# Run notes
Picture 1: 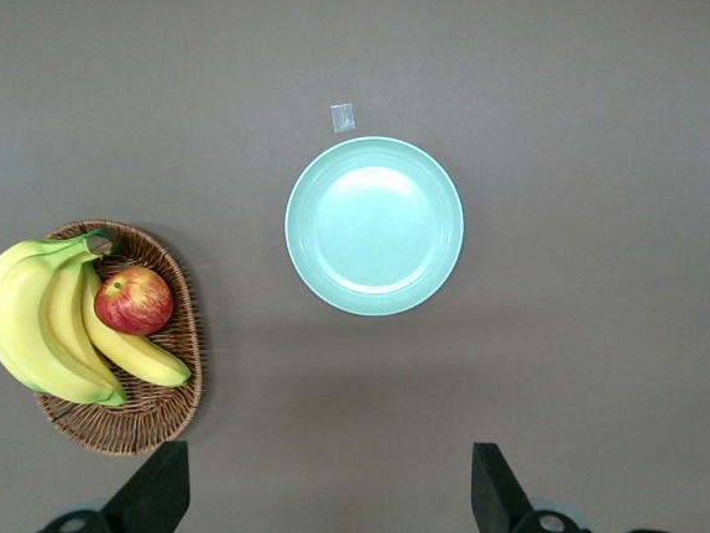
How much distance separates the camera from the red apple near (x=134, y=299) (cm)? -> 51.5cm
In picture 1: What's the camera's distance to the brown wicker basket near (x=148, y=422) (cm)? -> 57.4cm
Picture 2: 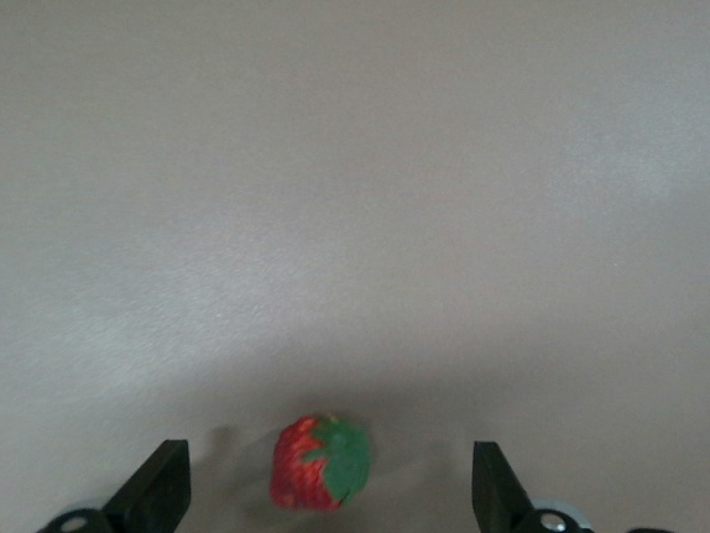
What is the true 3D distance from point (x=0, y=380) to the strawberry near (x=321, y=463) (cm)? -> 11.4cm
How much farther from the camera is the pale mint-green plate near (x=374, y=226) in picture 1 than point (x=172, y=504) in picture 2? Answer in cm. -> 41.3cm
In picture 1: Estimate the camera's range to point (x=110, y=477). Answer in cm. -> 60.5cm
